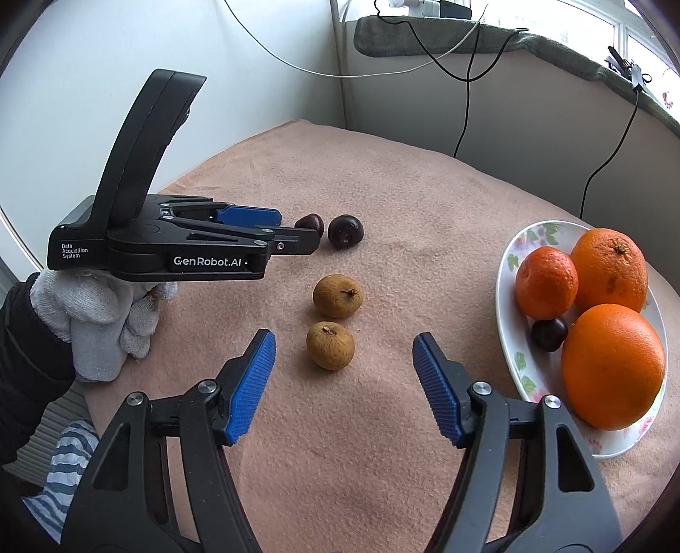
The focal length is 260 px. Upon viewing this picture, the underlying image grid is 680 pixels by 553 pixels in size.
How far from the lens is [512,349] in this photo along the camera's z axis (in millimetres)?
107

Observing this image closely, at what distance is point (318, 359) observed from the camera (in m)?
0.130

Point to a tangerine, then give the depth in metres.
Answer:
(546,281), 0.104 metres

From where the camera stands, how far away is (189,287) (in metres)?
0.191

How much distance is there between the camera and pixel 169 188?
0.303 metres

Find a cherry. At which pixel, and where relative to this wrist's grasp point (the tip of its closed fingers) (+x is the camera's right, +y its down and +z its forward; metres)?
(548, 334), offset (0.120, 0.002, -0.016)

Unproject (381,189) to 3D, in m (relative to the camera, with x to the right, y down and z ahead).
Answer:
(0.039, -0.078, 0.245)

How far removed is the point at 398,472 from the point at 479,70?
1.523 ft

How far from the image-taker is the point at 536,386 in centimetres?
9.6

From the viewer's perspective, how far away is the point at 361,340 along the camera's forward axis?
0.501 ft

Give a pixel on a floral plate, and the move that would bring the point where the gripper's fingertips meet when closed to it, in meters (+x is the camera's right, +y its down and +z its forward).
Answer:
(511,272), offset (0.105, -0.034, 0.009)

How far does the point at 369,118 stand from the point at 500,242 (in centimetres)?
41.1

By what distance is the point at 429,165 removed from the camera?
0.268 metres

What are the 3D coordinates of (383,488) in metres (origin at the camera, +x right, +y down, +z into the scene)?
(0.021, 0.107, 0.093)

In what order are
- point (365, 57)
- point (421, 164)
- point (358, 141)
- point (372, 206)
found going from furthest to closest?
point (365, 57) → point (358, 141) → point (421, 164) → point (372, 206)

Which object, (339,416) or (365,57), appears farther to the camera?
(365,57)

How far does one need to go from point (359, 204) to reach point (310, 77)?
1.133 ft

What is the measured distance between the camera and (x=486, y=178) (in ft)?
0.818

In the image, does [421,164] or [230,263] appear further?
[421,164]

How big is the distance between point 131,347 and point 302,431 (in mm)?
129
